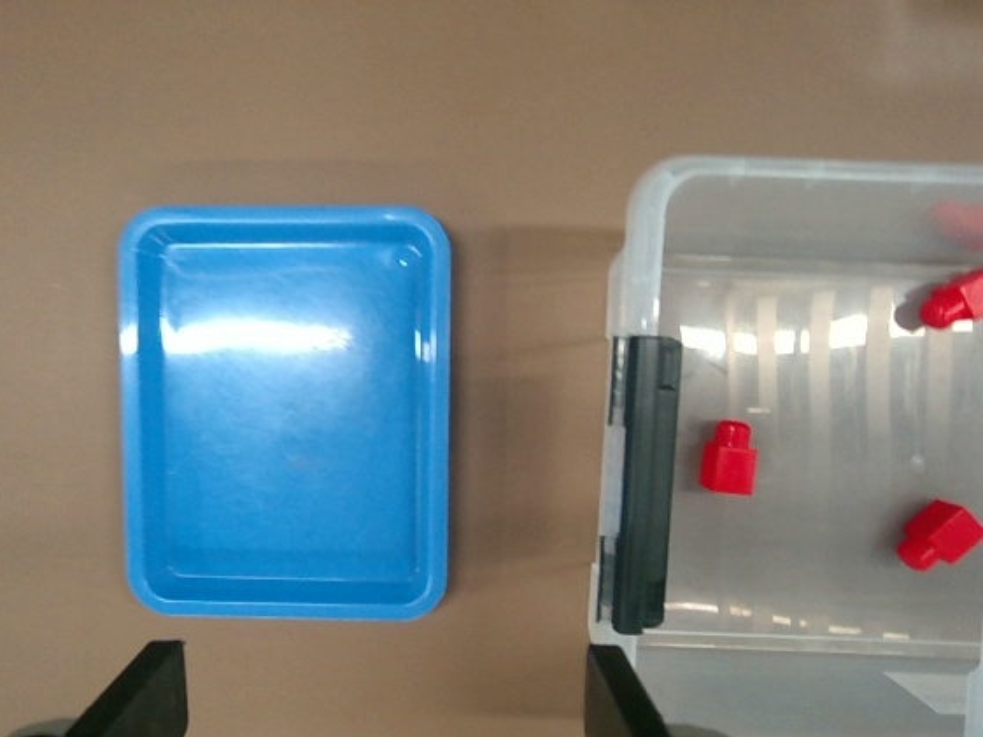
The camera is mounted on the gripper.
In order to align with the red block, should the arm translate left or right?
right
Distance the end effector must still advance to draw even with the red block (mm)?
370 mm
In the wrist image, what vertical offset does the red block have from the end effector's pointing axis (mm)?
5 mm up
